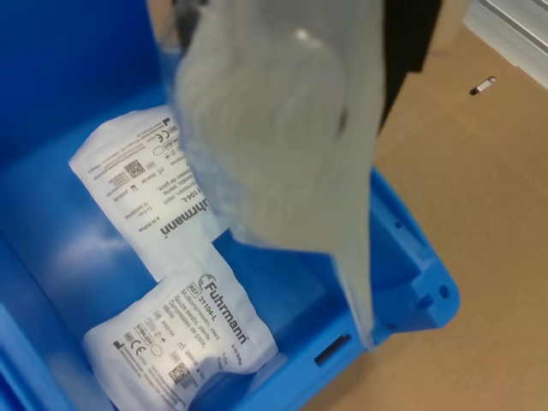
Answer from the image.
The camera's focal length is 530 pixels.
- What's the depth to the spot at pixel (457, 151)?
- 0.372 m.
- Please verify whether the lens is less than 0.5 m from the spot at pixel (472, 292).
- Yep.
